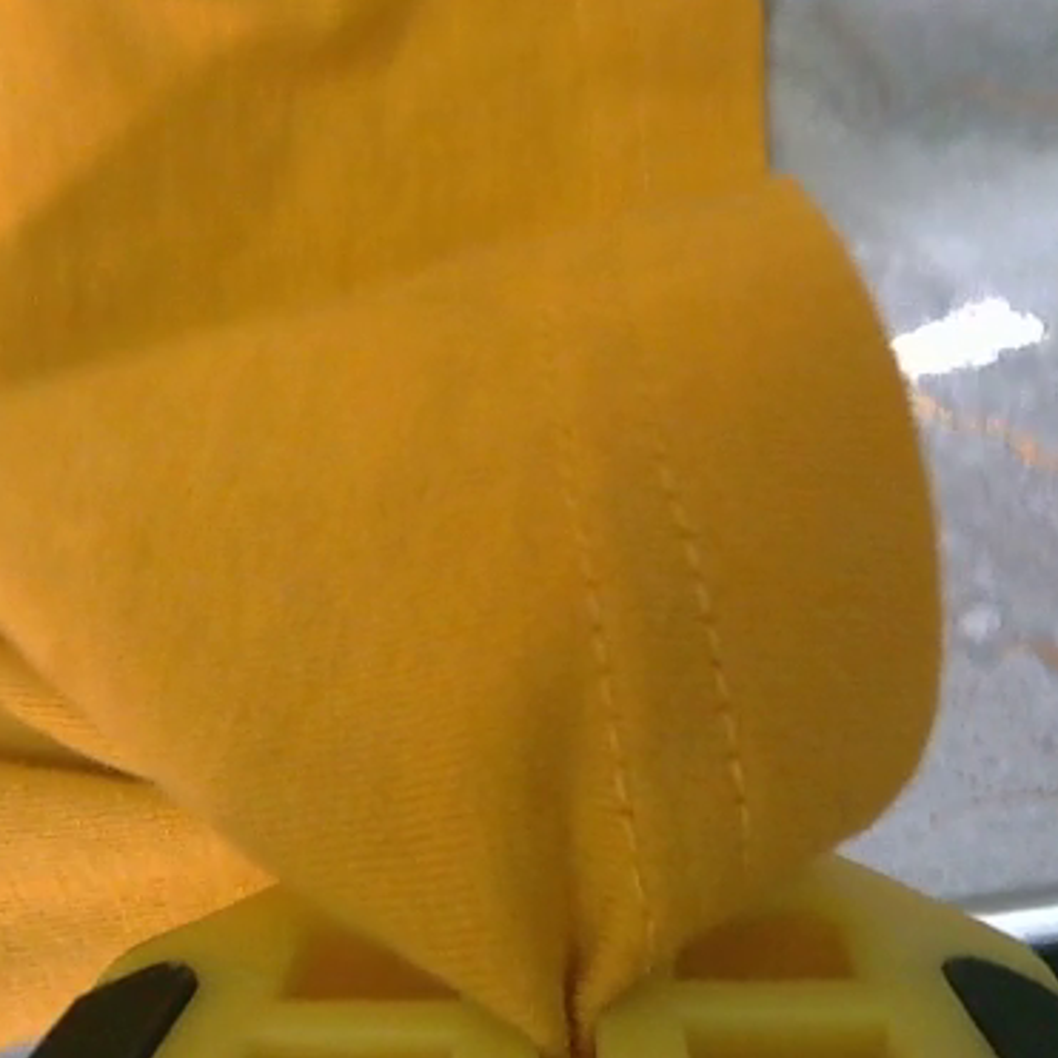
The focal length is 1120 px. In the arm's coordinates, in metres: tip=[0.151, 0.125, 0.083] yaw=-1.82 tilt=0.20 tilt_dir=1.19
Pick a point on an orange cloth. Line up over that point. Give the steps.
Orange cloth: at (138, 92)
Where the gripper would land: (661, 472)
Gap right in the image ≈ -0.064 m
Gap up in the image ≈ 0.053 m
Image right, in the arm's axes = (cos(yaw), sin(yaw)) = (cos(-1.82), sin(-1.82)) = (-0.247, -0.969)
Image up, in the arm's axes = (-sin(yaw), cos(yaw)) = (0.969, -0.247)
Move = gap right × image right + gap up × image up = -0.064 × (-0.247, -0.969) + 0.053 × (0.969, -0.247) = (0.067, 0.049) m
Target = tip + move = (0.151, 0.125) + (0.067, 0.049) = (0.218, 0.174) m
Distance to move = √(0.067² + 0.049²) = 0.083 m
Lined up already (within 0.02 m)? 0.083 ≥ 0.02, so no
